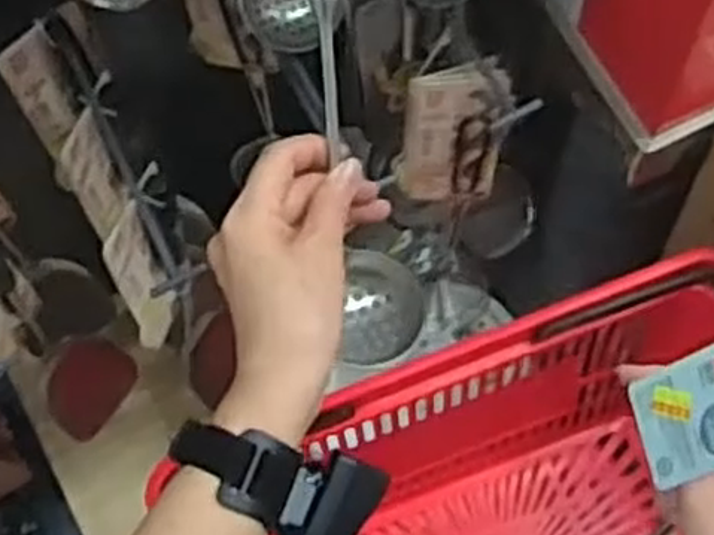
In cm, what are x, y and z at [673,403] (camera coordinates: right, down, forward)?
(13.4, 5.8, 45.5)

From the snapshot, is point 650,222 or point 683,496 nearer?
point 683,496

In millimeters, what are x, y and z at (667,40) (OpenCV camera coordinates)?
(190, -137, 674)

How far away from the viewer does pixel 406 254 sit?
102.2cm

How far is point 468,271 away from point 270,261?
0.543 meters

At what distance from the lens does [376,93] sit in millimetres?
896

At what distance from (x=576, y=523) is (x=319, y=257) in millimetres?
588

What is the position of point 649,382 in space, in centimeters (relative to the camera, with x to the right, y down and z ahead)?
(12.7, 5.0, 46.7)

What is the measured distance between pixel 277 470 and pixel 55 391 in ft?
1.823

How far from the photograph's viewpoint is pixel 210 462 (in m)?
0.468

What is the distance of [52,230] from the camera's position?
1.105m

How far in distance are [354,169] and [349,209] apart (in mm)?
24

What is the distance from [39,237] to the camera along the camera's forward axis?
1094 millimetres

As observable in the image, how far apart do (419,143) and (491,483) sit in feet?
1.165

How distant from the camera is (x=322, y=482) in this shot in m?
0.496

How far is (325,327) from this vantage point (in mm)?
489

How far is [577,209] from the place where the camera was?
1.020 m

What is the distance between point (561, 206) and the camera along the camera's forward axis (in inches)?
40.73
